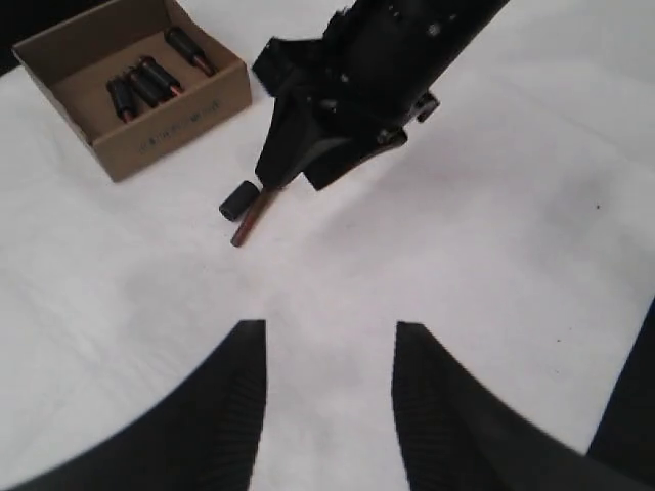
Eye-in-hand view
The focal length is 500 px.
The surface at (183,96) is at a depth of 41.9 cm.
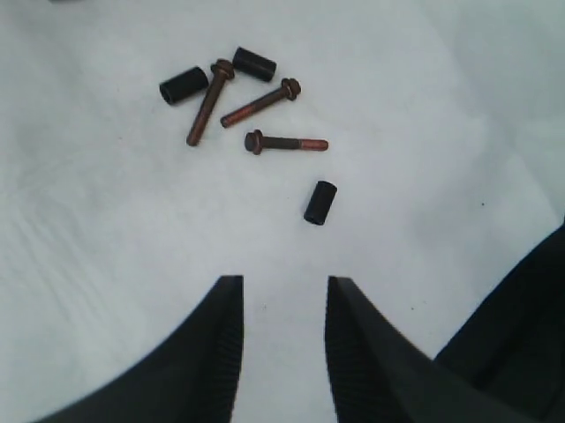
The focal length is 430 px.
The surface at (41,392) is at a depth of 26.9 cm.
